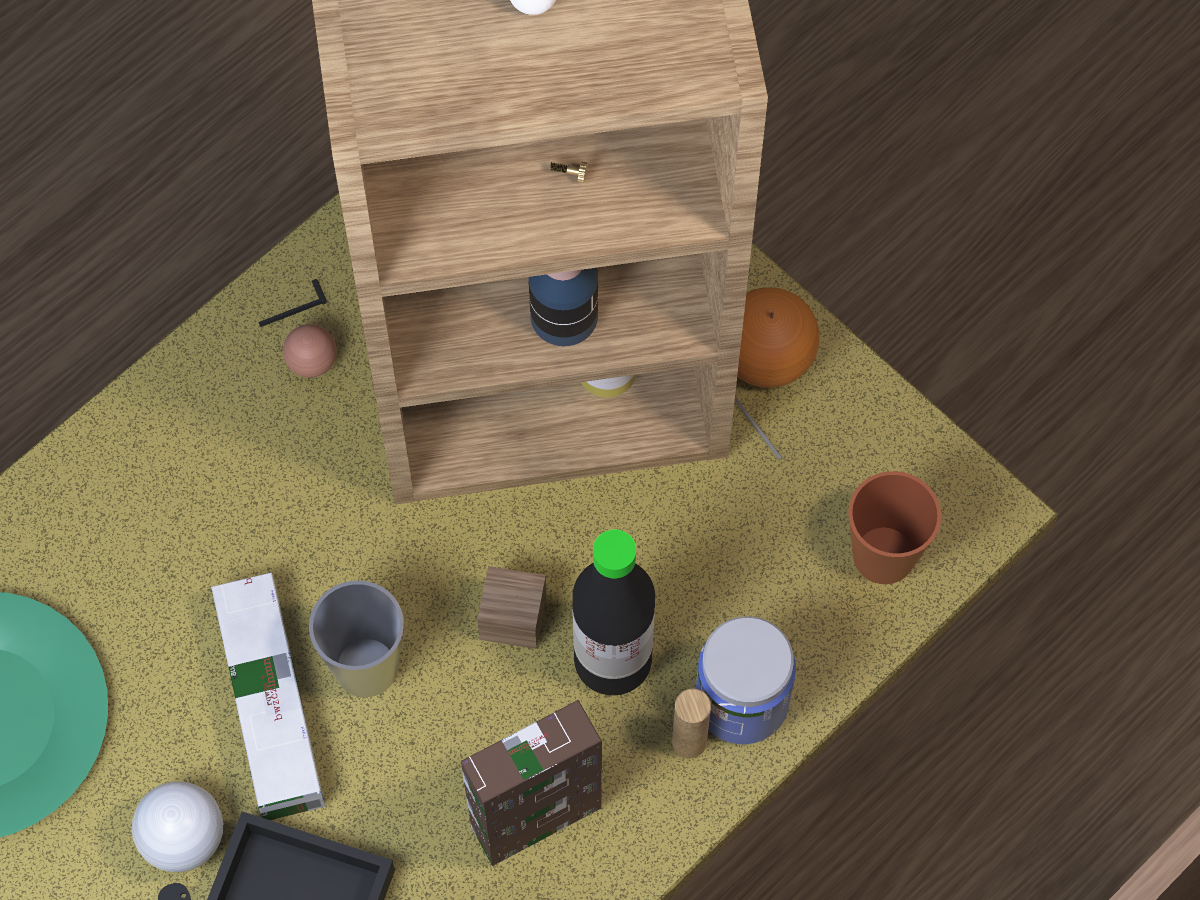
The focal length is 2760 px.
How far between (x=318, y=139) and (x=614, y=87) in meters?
1.484

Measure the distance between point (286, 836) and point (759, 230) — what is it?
1235mm

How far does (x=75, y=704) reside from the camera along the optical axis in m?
2.100

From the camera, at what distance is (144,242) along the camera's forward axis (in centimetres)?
307.4

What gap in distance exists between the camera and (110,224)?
3082mm

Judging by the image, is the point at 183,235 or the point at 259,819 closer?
the point at 259,819

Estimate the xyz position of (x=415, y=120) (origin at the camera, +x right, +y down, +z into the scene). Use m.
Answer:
(-0.112, -0.200, 1.674)

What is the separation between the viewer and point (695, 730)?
2.029 metres

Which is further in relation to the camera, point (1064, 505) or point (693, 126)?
point (1064, 505)

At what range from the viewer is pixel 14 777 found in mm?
2083

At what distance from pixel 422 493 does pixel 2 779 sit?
387 millimetres

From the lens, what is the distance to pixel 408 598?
2145 millimetres

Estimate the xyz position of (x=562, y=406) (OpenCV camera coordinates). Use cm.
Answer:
(-3.0, -3.4, 219.2)

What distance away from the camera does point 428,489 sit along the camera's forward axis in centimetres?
216.4

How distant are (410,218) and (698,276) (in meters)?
0.273

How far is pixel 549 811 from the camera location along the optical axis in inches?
79.14

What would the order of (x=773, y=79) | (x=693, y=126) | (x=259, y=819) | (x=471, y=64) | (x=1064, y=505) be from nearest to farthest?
(x=471, y=64) < (x=693, y=126) < (x=259, y=819) < (x=1064, y=505) < (x=773, y=79)
